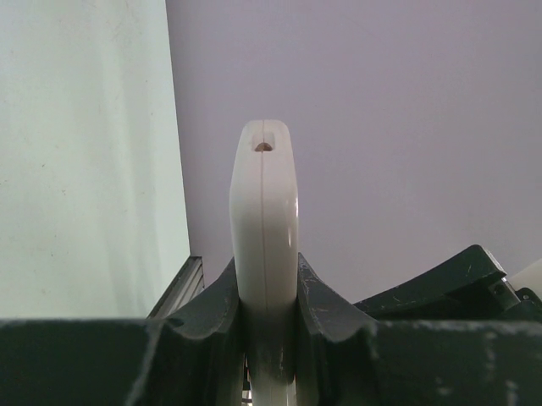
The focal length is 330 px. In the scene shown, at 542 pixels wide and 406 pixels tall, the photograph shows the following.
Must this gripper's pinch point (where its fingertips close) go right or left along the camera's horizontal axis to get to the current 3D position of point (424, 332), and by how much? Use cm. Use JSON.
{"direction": "right", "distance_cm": 1.7}

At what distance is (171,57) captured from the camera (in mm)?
687

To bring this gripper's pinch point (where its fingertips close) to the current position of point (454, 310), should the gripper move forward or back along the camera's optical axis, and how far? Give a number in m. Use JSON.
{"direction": "forward", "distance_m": 0.040}

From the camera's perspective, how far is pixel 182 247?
0.677 metres

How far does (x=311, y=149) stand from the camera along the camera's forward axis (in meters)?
0.729

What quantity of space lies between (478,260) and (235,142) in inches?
23.94

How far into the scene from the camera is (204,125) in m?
0.725

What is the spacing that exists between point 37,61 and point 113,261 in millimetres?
222

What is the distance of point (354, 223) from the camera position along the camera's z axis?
0.764 m

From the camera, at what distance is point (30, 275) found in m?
0.263

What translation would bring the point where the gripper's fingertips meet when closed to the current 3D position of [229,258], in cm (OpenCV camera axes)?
(-10.5, 11.0, 65.6)

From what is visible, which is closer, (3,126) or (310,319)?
(310,319)

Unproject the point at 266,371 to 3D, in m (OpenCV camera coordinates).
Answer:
(-0.002, 0.054, 0.107)

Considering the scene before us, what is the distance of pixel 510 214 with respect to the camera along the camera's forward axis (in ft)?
2.467

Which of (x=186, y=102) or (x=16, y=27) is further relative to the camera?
(x=186, y=102)

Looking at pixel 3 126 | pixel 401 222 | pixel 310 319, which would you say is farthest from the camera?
pixel 401 222

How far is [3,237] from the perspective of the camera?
238 mm

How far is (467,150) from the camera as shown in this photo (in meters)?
0.718

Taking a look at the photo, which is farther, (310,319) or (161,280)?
(161,280)

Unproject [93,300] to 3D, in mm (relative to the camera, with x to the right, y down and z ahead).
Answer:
(-191, 101, 348)

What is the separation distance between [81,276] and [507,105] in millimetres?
829

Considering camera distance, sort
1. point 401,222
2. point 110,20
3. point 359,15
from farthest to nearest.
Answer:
point 401,222 > point 359,15 > point 110,20

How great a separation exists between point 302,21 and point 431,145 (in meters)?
0.378

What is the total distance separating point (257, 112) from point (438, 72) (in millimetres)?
387

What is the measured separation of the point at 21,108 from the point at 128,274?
0.784 ft

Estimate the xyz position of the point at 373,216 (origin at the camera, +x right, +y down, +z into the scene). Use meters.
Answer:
(0.230, 0.024, 0.759)

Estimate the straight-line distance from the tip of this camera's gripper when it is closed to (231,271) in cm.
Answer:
3.6
